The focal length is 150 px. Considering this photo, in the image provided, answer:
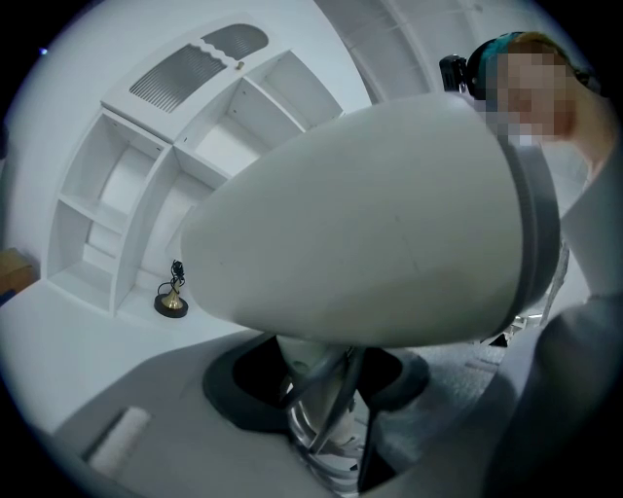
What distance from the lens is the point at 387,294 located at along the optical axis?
0.140ft

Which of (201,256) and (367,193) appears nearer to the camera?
(367,193)

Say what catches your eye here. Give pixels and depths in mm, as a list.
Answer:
- barrel (370, 224): 42 mm

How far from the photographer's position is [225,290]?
0.234 ft

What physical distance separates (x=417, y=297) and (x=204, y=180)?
65.8cm

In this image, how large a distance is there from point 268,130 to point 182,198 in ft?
1.473

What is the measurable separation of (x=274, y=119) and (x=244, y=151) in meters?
0.206

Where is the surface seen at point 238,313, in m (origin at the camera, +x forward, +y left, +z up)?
(0.071, 0.041, -0.033)

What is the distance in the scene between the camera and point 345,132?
0.142ft

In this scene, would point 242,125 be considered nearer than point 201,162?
No

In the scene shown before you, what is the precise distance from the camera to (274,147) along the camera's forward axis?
60.1cm

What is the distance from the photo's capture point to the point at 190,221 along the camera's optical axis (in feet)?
0.291

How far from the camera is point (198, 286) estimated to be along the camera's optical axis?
85mm

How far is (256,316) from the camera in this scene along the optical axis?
0.066 meters

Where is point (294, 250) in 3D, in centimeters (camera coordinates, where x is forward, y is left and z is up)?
(5.2, 0.7, 0.1)

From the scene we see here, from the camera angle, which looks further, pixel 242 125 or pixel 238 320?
pixel 242 125

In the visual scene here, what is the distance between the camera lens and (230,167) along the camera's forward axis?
52.9cm

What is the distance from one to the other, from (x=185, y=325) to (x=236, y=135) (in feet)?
2.563
